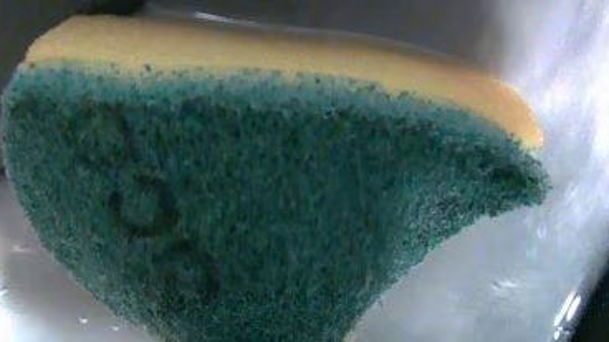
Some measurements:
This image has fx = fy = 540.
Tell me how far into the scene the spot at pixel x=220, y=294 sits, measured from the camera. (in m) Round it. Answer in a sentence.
From the lens, the spot at pixel x=220, y=294 is about 0.07 m away.

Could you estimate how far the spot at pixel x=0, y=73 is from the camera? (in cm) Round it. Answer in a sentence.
In camera coordinates, the spot at pixel x=0, y=73 has a depth of 7 cm.

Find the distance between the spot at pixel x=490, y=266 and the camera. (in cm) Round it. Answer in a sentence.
The spot at pixel x=490, y=266 sits 10 cm from the camera.

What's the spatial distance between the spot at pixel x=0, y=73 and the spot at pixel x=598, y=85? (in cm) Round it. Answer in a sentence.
Measured in 3D, the distance from the spot at pixel x=0, y=73 to the spot at pixel x=598, y=85 is 9 cm.

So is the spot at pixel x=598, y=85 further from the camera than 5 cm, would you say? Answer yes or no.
yes

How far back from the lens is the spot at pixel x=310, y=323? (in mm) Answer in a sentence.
In this image, the depth of the spot at pixel x=310, y=323 is roughly 70 mm.

